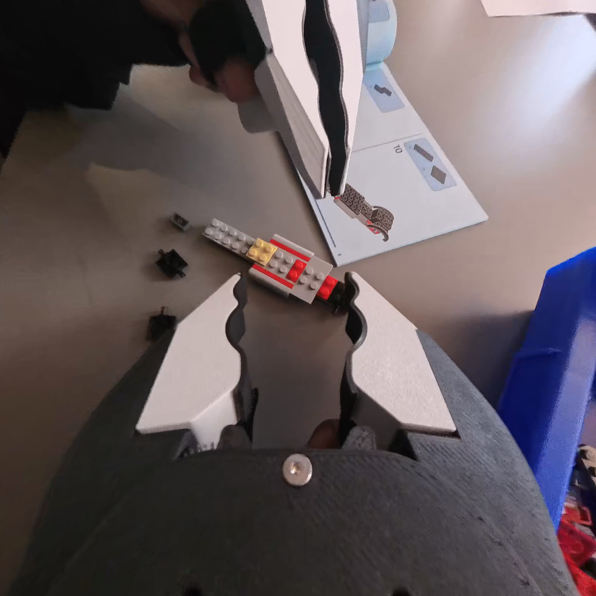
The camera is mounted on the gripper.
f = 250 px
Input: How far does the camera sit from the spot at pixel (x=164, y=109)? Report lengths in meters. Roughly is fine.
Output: about 0.23 m
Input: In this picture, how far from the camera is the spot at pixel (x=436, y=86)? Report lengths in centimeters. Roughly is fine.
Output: about 24 cm
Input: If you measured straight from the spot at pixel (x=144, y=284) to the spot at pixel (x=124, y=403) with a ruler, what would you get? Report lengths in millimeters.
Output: about 135 mm
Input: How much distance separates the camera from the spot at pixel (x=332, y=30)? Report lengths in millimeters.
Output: about 123 mm
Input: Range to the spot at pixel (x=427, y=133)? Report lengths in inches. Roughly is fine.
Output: about 9 in
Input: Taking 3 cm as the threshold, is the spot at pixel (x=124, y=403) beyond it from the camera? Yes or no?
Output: yes
